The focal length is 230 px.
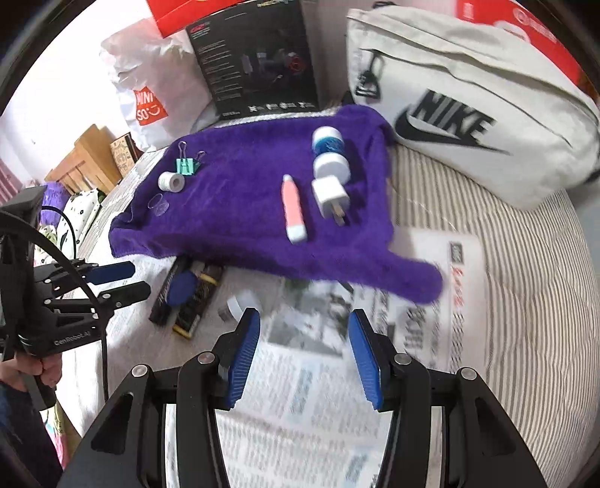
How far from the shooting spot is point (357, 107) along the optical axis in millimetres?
253

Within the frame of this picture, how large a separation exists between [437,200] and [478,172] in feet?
0.232

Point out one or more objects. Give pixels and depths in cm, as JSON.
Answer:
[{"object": "white bag", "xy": [469, 113], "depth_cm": 15.8}, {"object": "towel", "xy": [240, 210], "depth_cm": 24.2}, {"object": "newspaper", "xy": [300, 375], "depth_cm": 15.3}]

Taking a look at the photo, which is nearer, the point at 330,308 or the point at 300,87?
the point at 330,308

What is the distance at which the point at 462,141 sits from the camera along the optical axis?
0.185m

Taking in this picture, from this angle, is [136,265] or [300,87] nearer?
[136,265]

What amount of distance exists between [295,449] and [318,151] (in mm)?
268

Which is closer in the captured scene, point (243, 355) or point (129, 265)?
point (243, 355)

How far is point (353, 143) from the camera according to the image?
0.259 m

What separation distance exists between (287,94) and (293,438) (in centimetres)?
45.5

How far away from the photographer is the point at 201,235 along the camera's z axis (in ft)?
0.624

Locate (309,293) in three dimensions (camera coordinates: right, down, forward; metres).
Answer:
(0.004, 0.031, 0.187)

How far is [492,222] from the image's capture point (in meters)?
0.188

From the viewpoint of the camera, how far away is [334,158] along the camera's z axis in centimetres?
21.0

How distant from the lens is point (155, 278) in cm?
22.5

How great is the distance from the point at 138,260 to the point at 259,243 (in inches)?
7.70

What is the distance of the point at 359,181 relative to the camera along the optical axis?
23.4 cm

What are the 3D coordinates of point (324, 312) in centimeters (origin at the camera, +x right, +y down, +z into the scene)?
(1.5, 4.5, 17.7)
